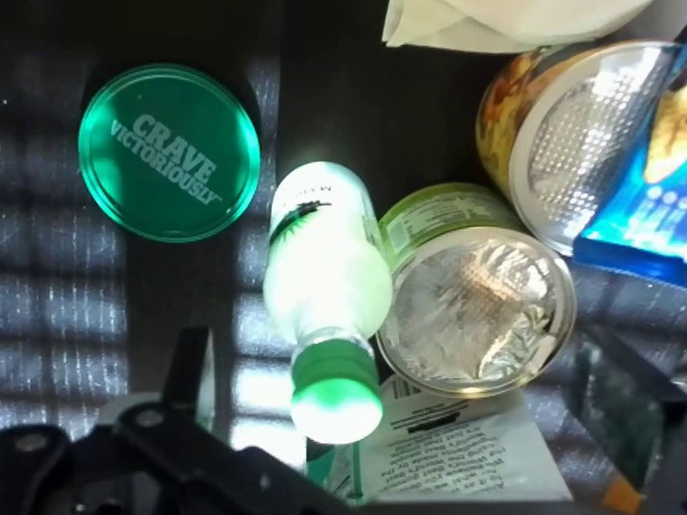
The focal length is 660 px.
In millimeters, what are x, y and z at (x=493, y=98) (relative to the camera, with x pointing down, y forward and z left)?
(-68, 295, -63)

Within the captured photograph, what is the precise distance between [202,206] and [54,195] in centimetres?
7.7

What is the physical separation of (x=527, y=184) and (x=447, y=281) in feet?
0.16

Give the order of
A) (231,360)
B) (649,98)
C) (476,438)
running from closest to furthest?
(649,98) < (476,438) < (231,360)

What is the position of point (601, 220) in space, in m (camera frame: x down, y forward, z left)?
(-0.014, 0.264, -0.097)

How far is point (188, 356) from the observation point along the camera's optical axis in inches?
5.37

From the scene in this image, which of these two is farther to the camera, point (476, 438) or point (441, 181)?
point (441, 181)

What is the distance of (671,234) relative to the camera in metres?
0.27

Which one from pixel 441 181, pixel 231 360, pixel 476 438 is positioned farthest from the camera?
pixel 231 360

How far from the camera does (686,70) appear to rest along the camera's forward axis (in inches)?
9.49

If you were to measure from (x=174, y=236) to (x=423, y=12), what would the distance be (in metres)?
0.16

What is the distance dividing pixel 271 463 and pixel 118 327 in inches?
11.55

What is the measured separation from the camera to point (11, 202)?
1.072ft

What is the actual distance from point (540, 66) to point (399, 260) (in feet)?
0.30

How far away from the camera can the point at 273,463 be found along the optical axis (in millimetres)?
94

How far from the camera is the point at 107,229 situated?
33.6 centimetres

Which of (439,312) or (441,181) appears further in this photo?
(441,181)

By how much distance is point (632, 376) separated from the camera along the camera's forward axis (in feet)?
0.46

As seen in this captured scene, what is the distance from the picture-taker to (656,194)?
0.26m

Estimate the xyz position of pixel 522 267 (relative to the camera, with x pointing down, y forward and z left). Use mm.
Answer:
(4, 283, -73)

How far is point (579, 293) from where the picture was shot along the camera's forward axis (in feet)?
1.19

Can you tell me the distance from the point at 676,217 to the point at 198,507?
0.23 meters

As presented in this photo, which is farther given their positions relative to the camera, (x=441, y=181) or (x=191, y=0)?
(x=441, y=181)
